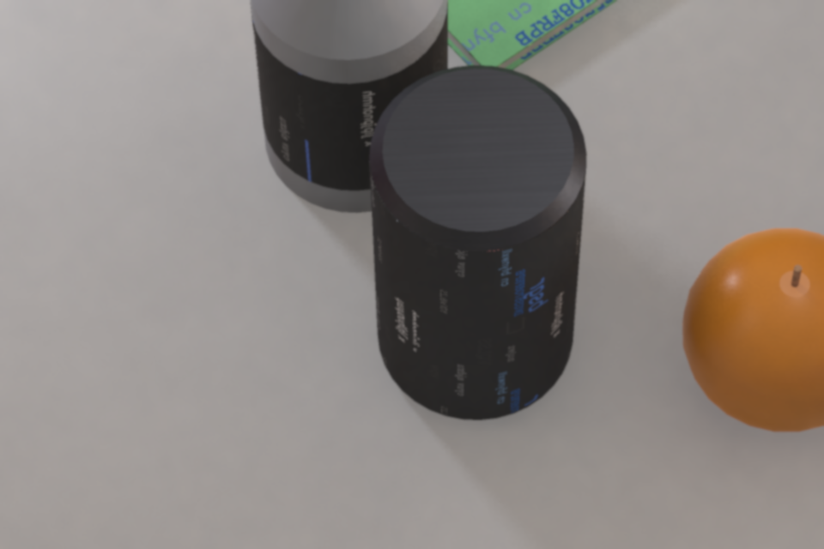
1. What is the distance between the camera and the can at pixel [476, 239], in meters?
0.876
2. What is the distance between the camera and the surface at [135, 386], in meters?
0.989
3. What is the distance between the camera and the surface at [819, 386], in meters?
0.934
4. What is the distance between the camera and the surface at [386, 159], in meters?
0.888
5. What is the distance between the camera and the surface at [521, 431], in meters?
0.979
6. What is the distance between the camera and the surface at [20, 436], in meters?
0.980
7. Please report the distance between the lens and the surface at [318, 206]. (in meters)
1.022
